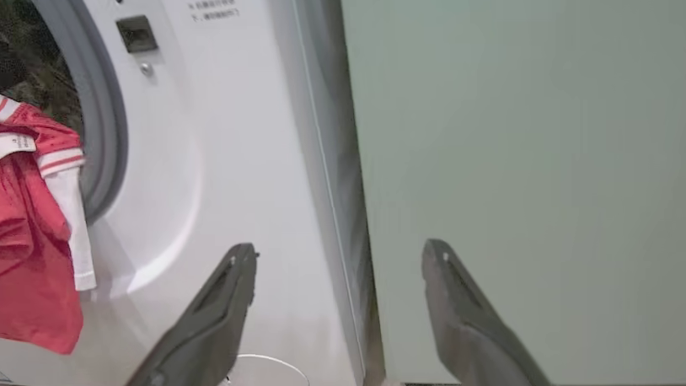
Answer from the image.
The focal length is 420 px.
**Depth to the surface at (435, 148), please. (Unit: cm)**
28.5

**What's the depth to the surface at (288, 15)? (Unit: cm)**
24.4

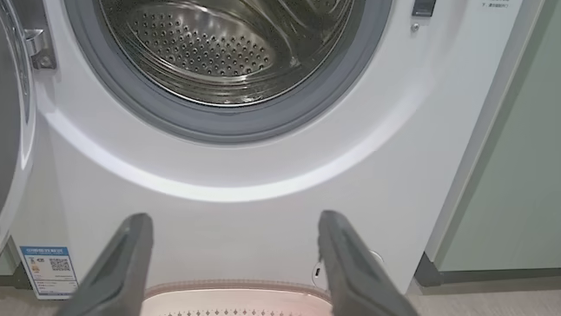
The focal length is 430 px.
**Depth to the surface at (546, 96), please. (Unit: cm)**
53.3

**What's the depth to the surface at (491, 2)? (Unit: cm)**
45.2

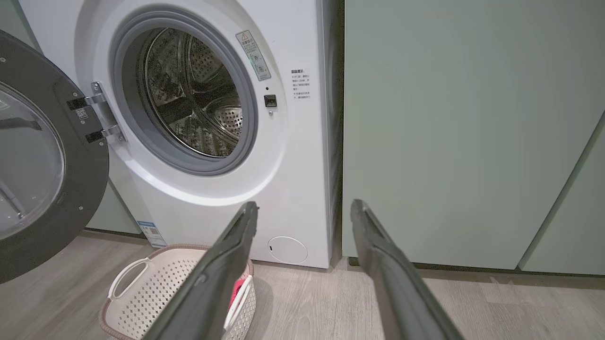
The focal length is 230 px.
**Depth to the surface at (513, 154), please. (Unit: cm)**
39.5

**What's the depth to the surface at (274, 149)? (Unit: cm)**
49.3

